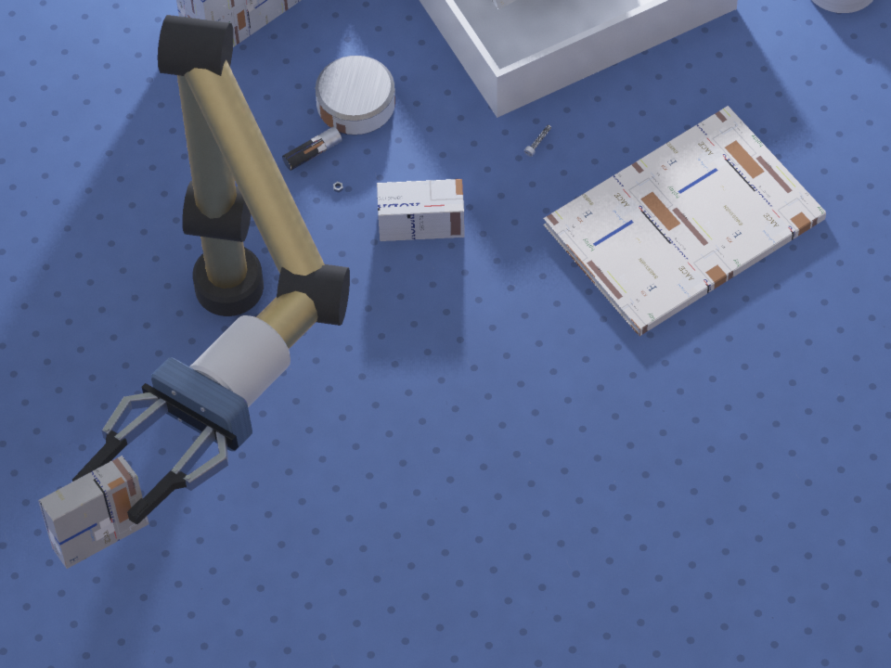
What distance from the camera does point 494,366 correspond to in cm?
300.5

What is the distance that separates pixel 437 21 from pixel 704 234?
39.5 cm

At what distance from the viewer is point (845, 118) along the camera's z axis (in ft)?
10.34

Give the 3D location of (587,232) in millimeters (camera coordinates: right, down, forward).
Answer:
(148, -106, 3069)

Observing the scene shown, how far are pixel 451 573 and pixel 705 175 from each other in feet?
1.74

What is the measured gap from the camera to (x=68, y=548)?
2565 mm

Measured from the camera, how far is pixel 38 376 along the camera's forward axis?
300.8 cm

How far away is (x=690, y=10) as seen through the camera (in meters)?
3.18

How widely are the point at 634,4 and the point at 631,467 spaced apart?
0.57m

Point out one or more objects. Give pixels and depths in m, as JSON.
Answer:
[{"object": "box", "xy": [420, 210], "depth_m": 3.041}, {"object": "battery", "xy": [312, 148], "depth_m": 3.124}]

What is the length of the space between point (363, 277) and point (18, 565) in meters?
0.47

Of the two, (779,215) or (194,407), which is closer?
(194,407)

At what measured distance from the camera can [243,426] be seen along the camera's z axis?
8.620ft

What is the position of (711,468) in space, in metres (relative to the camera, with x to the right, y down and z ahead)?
(0.266, 0.135, 2.941)

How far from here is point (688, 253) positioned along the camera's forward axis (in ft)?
10.02

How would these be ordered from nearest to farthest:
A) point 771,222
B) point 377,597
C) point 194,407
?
point 194,407 < point 377,597 < point 771,222

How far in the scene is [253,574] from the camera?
2890mm
